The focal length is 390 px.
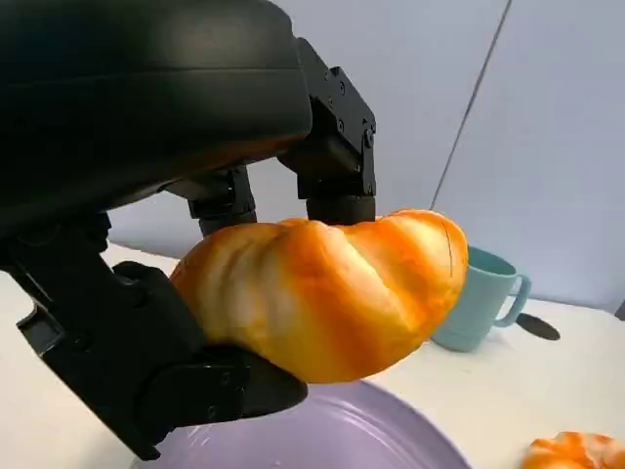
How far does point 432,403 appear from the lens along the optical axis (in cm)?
31.8

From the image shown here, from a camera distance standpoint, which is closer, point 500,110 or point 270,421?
point 270,421

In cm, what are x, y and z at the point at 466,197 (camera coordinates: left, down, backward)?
(-19.0, -4.9, -49.1)

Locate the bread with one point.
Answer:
(328,292)

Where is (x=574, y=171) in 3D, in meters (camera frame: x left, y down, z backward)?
(-0.331, -0.084, -0.490)

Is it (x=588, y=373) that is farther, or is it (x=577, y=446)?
(x=588, y=373)

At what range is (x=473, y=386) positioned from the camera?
0.350 meters

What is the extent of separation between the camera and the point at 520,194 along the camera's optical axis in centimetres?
49.8

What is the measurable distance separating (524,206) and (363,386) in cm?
36.1

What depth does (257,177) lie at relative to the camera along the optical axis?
0.435m

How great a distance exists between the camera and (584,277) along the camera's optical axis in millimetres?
573

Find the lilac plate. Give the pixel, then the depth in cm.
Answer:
(322, 440), 25.1 cm

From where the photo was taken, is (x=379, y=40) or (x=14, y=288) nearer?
(x=14, y=288)

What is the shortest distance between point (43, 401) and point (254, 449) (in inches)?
5.31

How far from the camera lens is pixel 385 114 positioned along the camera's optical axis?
42.7 cm

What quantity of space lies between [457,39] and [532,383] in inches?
14.12

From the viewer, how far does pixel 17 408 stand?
0.228 meters

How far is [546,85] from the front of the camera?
0.434 meters

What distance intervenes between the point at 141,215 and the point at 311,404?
290 mm
